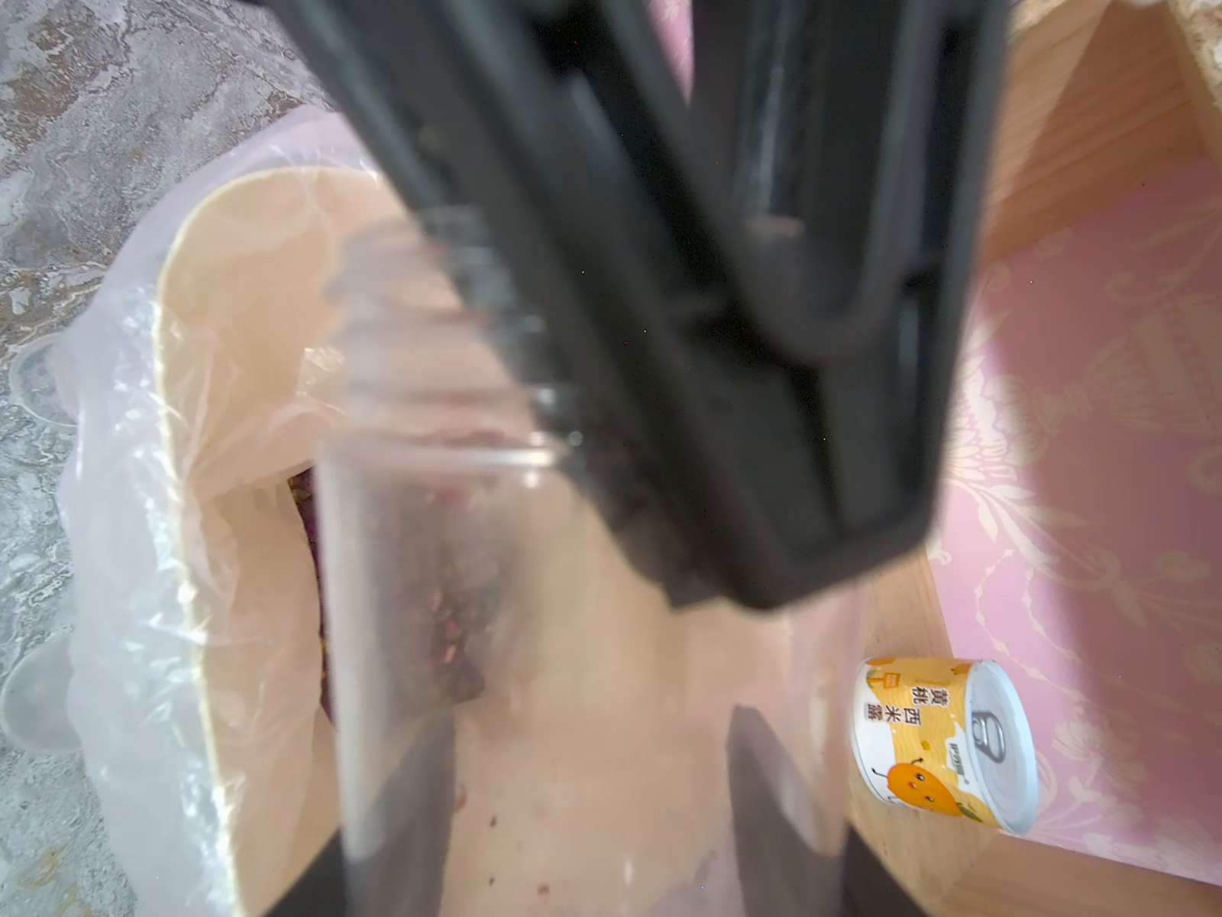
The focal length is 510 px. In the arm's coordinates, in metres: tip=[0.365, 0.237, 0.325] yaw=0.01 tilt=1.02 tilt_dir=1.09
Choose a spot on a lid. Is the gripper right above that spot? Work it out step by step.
Lid: pixel (1007, 766)
Where the gripper would land: (590, 743)
Error right in the image ≈ 0.284 m
Error up in the image ≈ -0.028 m
Image right, in the arm's axes = (cos(yaw), sin(yaw)) = (cos(0.01), sin(0.01)) = (1.000, 0.010)
Image up, in the arm's axes = (-sin(yaw), cos(yaw)) = (-0.010, 1.000)
Move = error right × image right + error up × image up = 0.284 × (1.000, 0.010) + (-0.028) × (-0.010, 1.000) = (0.284, -0.025) m
New position = tip + move = (0.365, 0.237) + (0.284, -0.025) = (0.649, 0.212) m
Length of the move = √(0.284² + (-0.025)²) = 0.285 m
Lined up (within 0.02 m)? 0.285 ≥ 0.02, so no
